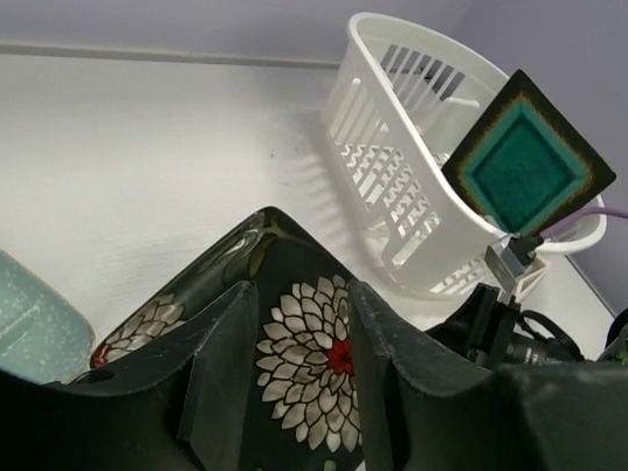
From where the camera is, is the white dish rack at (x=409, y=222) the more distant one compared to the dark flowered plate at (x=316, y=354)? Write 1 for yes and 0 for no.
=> 1
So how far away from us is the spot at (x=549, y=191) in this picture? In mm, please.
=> 585 millimetres
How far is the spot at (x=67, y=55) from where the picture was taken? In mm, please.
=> 609 millimetres
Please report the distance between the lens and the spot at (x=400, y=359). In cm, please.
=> 8.1 centimetres
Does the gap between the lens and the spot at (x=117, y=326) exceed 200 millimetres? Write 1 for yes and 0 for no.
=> 1
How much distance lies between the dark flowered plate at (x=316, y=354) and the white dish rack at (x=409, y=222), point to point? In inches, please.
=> 9.8 inches
